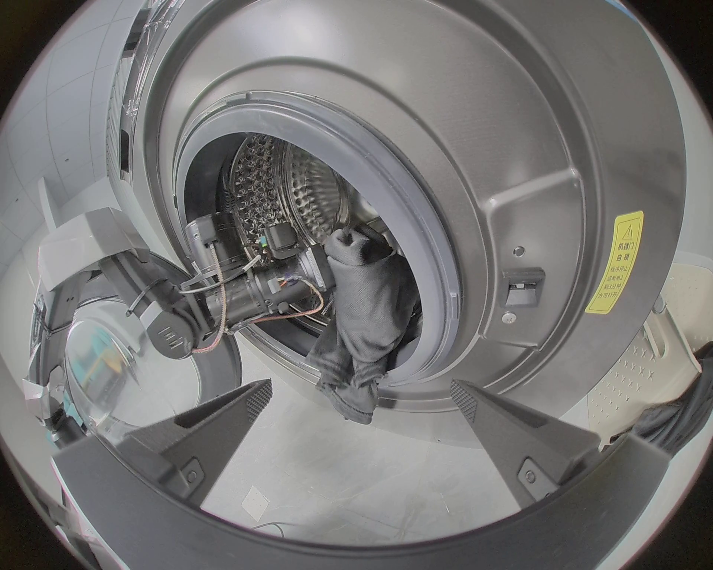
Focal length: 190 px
Relative to the camera, the door seal near (x=438, y=244) sits at a depth of 8.3 cm.
The depth of the dark garment near (x=364, y=303) is 16.3 cm.
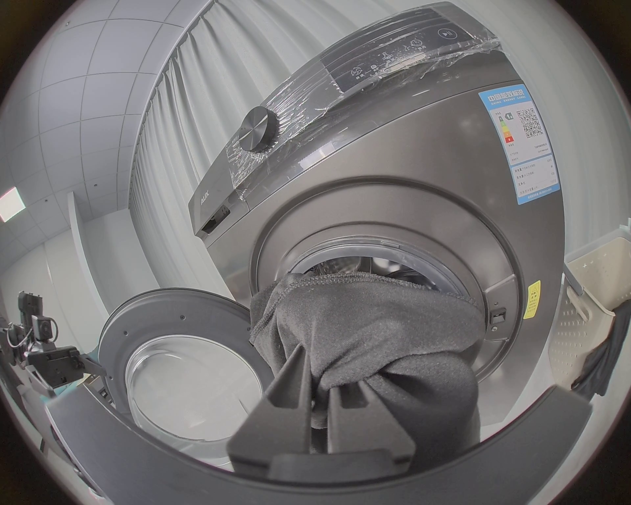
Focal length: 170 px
Relative to the camera, pixel (x=317, y=158) sits at a depth of 17.2 cm.
The depth of pixel (x=304, y=152) is 17.5 cm.
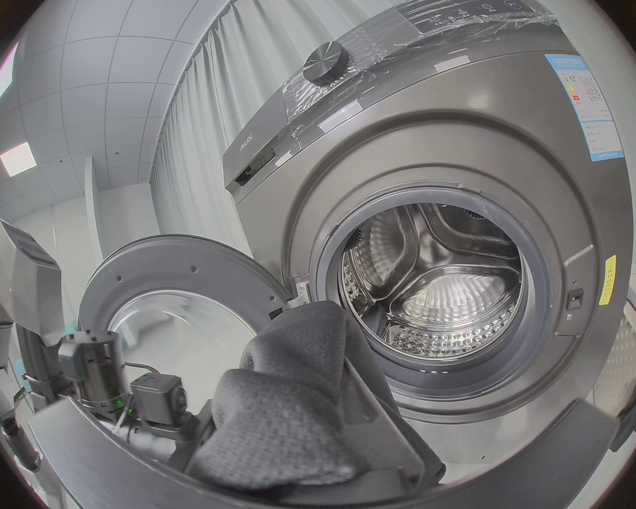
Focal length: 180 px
Relative to the camera, pixel (x=336, y=113) sits at a depth of 18.0 cm.
The depth of pixel (x=452, y=198) is 15.0 cm.
